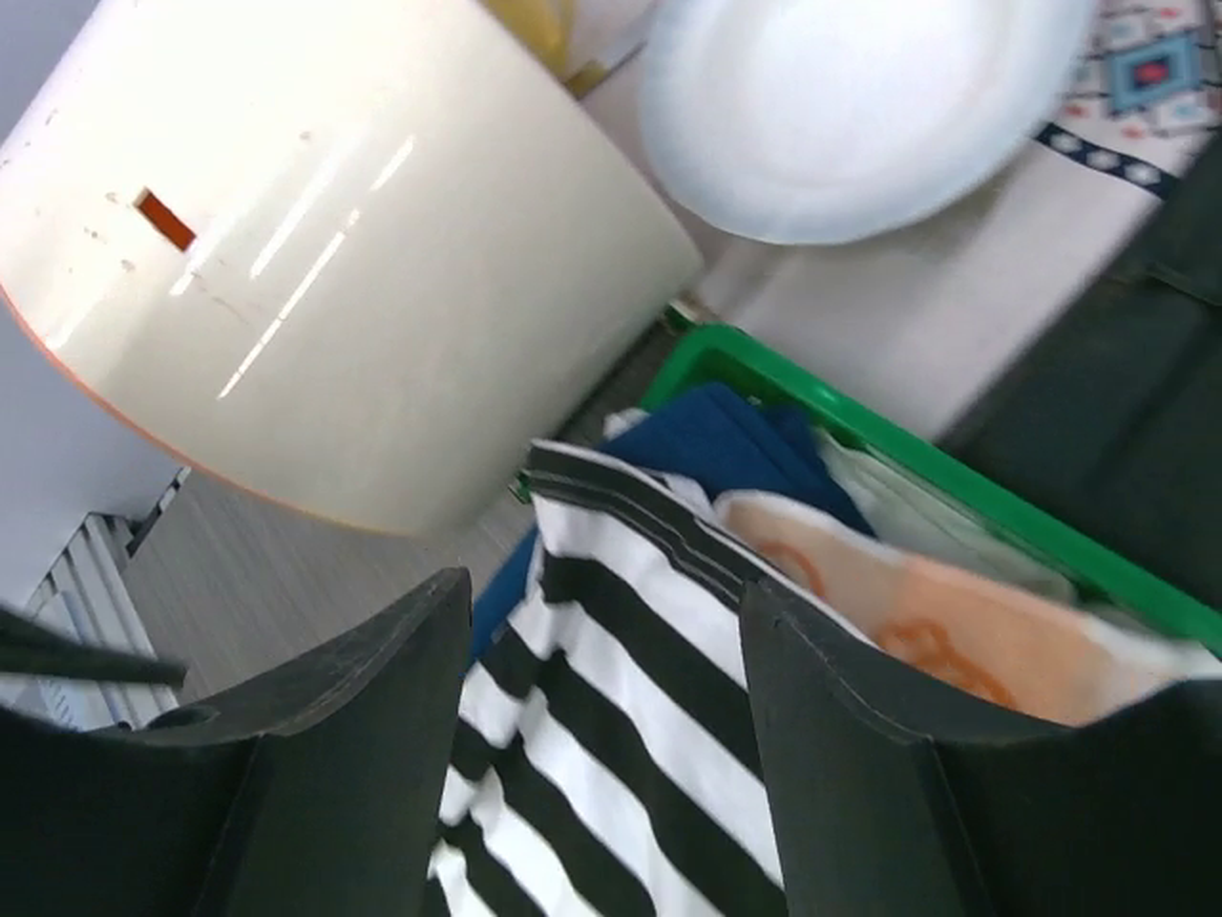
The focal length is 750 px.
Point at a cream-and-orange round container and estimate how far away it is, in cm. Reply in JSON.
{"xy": [325, 249], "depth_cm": 22.6}
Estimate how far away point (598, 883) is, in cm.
25.1
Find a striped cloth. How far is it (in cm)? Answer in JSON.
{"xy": [631, 746], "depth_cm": 25.5}
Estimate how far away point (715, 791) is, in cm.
23.8
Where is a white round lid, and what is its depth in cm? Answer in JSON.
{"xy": [860, 96], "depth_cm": 34.9}
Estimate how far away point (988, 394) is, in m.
0.31
